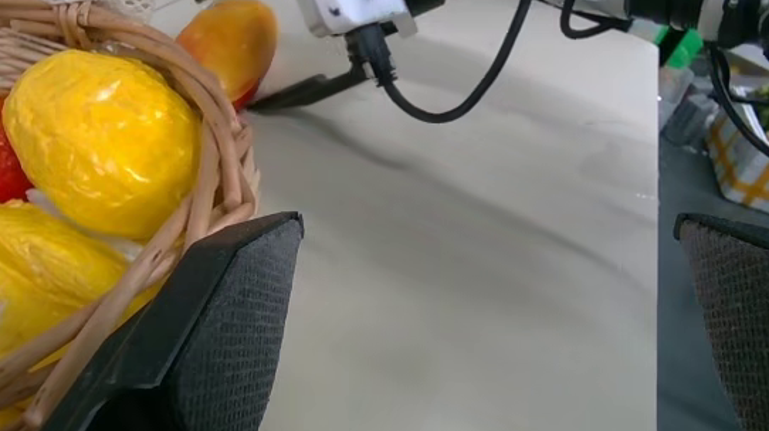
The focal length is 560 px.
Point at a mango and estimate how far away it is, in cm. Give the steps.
Position in the image: (233, 36)
Opposite edges: (208, 7), (266, 73)
Size in the image = √((266 - 208)² + (73 - 7)²) = 88 px
Actual size ≈ 5.1 cm
Depth = focal length × actual size / size in the image = 560 × 5.1 / 88 = 32.5 cm
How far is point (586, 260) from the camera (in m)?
0.322
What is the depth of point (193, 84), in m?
0.190
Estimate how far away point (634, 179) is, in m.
0.406
